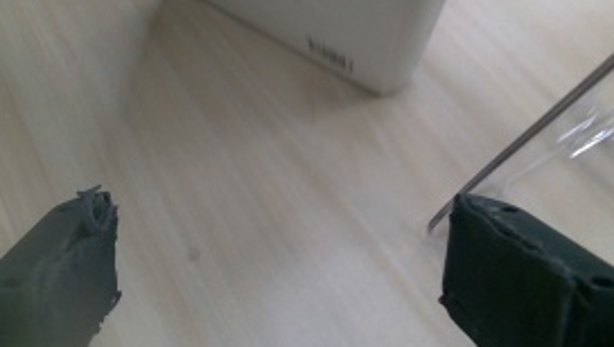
From the lens, the surface at (387, 248) is about 0.23 metres away.
Depth-wise, of the surface at (247, 84) and the surface at (211, 246), the nearer is the surface at (211, 246).
The range offset of the surface at (459, 170) beyond the surface at (538, 325) is 0.18 metres.
As for the surface at (563, 289) and the surface at (317, 134), the farther away is the surface at (317, 134).
